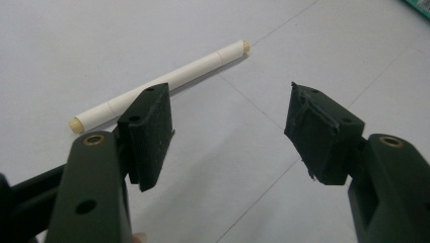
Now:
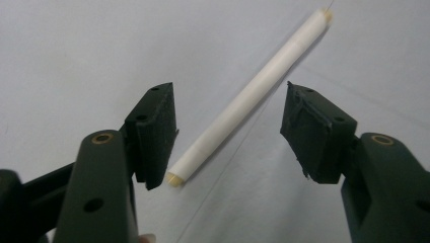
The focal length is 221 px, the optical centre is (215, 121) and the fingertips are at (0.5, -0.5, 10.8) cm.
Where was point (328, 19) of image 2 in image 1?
[246, 49]
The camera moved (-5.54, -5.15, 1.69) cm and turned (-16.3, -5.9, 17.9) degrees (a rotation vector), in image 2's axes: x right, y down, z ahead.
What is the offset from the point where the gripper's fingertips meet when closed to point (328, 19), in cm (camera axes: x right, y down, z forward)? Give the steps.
Same point in image 1: (246, 49)
Lens distortion: small
With the camera's turn undone = (246, 49) rotated by (16.3, 5.9, -17.9) degrees = (237, -43)
Parallax in x = 237 - 328 = -91 px
Pixels from centre = 237 - 215 = 22 px
Depth = (focal length * move right - pixels from centre * move ahead) / parallax = (221 * (-5.54) - 22 * 1.69) / (-91) = (-1224.34 - 37.18) / (-91) = -1261.52 / (-91) = 13.9 cm
Right of the camera = (x - centre x) * depth / focal length = (328 - 215) * 13.9 / 221 = 7.1 cm
Down from the camera = (y - centre y) * depth / focal length = (19 - 121) * 13.9 / 221 = -6.4 cm
From the fingertips = (right, down, depth) - fingertips = (7.1, -6.4, 13.9) - (0.5, -0.5, 10.8) = (6.6, -5.9, 3.1) cm
Between the fingers? no
